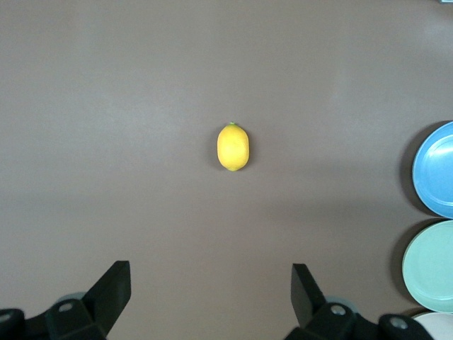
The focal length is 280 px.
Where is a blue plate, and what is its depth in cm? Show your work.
Position in the image: (433, 162)
Endpoints: (432, 133), (432, 210)
Apparent span = 210 − 133 = 77 px
Real span ≈ 15.4 cm
Distance from the camera = focal length × real span / apparent span = 280 × 15.4 / 77 = 56.0 cm
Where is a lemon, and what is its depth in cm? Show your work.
Position in the image: (233, 138)
Endpoints: (233, 122), (233, 171)
Apparent span = 171 − 122 = 49 px
Real span ≈ 9.3 cm
Distance from the camera = focal length × real span / apparent span = 280 × 9.3 / 49 = 53.1 cm
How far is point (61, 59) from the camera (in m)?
0.55
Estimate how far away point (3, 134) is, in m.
0.57
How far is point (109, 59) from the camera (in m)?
0.55
